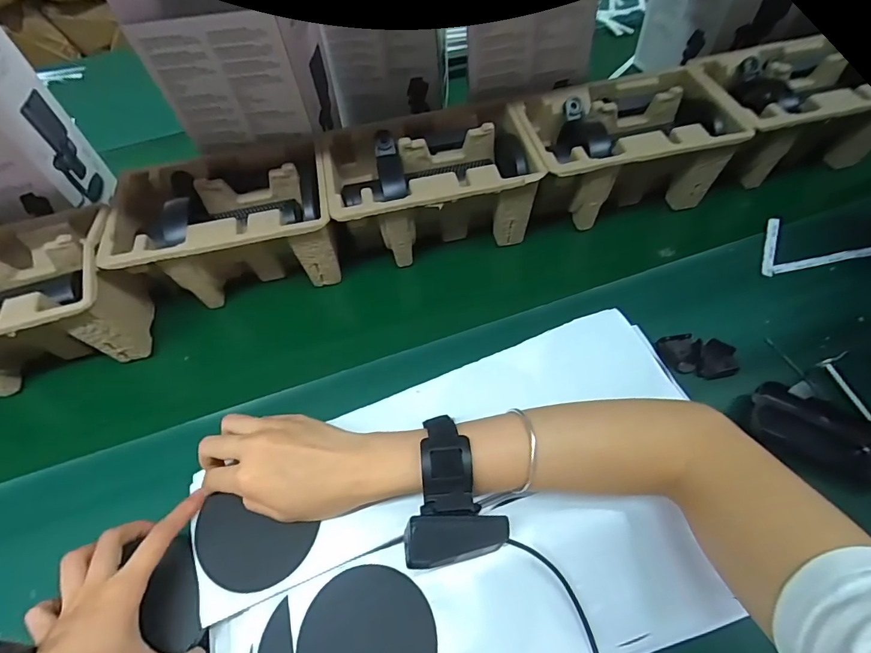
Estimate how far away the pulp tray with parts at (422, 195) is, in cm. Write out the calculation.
Edges: (328, 208), (544, 166)
Actual size: about 25.8 cm
Size in the image = sqrt((544 - 328)^2 + (208 - 166)^2) = 220 px
Focal length: about 450 px
Depth = focal length * actual size / size in the image = 450 * 25.8 / 220 = 52.8 cm
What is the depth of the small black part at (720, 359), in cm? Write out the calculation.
Edges: (696, 367), (739, 367)
Actual size: about 4.2 cm
Size in the image = 739 - 696 = 43 px
Depth = focal length * actual size / size in the image = 450 * 4.2 / 43 = 44.0 cm
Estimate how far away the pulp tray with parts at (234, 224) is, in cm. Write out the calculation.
Edges: (97, 254), (329, 212)
Actual size: about 26.9 cm
Size in the image = sqrt((329 - 97)^2 + (254 - 212)^2) = 236 px
Depth = focal length * actual size / size in the image = 450 * 26.9 / 236 = 51.3 cm
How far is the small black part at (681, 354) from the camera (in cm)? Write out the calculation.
Edges: (654, 347), (701, 347)
Actual size: about 4.5 cm
Size in the image = 701 - 654 = 47 px
Depth = focal length * actual size / size in the image = 450 * 4.5 / 47 = 43.1 cm
